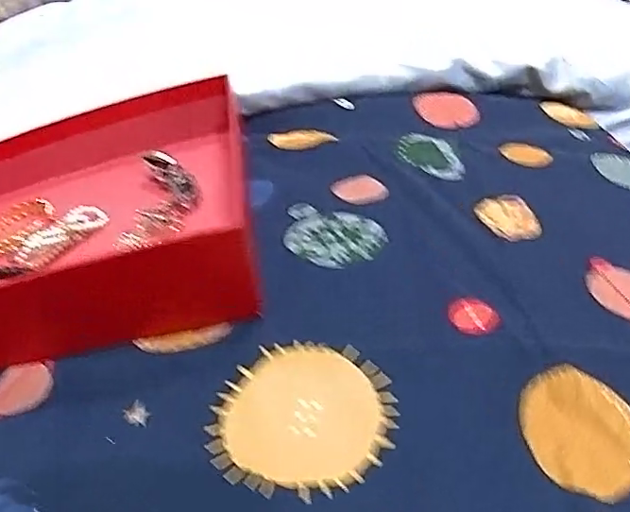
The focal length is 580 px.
In camera coordinates, the spot at pixel (584,279) has a depth of 26.8 centimetres.
Comparing the spot at pixel (392,8) and the spot at pixel (623,110), the smaller distance from the camera belongs to the spot at pixel (623,110).
In camera coordinates, the spot at pixel (613,323) has a depth of 24.1 centimetres.
As the crow flies, the spot at pixel (382,290) to the spot at pixel (467,341) is 4.9 centimetres.
The scene depth at the spot at pixel (509,92) is 46.9 centimetres.
The camera's distance to the spot at pixel (467,341) comes out to 24.0 centimetres.
Along the camera's viewing axis, the spot at pixel (382,290) is 27.2 centimetres out.
